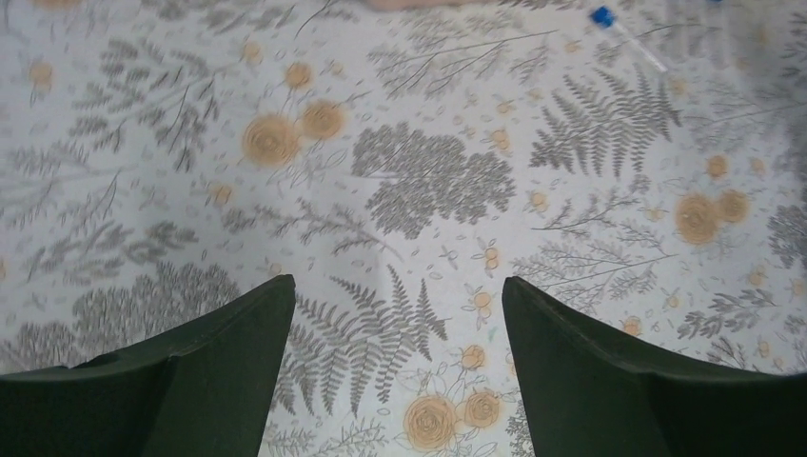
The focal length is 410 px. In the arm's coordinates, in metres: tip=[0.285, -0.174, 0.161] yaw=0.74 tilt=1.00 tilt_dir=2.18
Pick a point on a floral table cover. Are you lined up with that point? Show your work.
Floral table cover: at (407, 156)
Spot straight below the gripper: (362, 282)
Gap right in the image ≈ 0.034 m
Gap up in the image ≈ 0.096 m
Image right, in the arm's axes = (cos(yaw), sin(yaw)) = (cos(0.74), sin(0.74)) = (0.738, 0.674)
Image up, in the arm's axes = (-sin(yaw), cos(yaw)) = (-0.674, 0.738)
Move = gap right × image right + gap up × image up = 0.034 × (0.738, 0.674) + 0.096 × (-0.674, 0.738) = (-0.040, 0.094) m
New position = tip + move = (0.285, -0.174) + (-0.040, 0.094) = (0.245, -0.080) m
Distance to move = √((-0.040)² + 0.094²) = 0.102 m
Lined up (within 0.02 m)? 0.102 ≥ 0.02, so no
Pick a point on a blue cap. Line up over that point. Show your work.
Blue cap: at (603, 18)
Spot straight below the gripper: (362, 282)
Gap right in the image ≈ 0.207 m
Gap up in the image ≈ 0.228 m
Image right, in the arm's axes = (cos(yaw), sin(yaw)) = (cos(0.74), sin(0.74)) = (0.738, 0.674)
Image up, in the arm's axes = (-sin(yaw), cos(yaw)) = (-0.674, 0.738)
Move = gap right × image right + gap up × image up = 0.207 × (0.738, 0.674) + 0.228 × (-0.674, 0.738) = (-0.001, 0.308) m
New position = tip + move = (0.285, -0.174) + (-0.001, 0.308) = (0.284, 0.134) m
Distance to move = √((-0.001)² + 0.308²) = 0.308 m
Lined up before the move (within 0.02 m)? 0.308 ≥ 0.02, so no
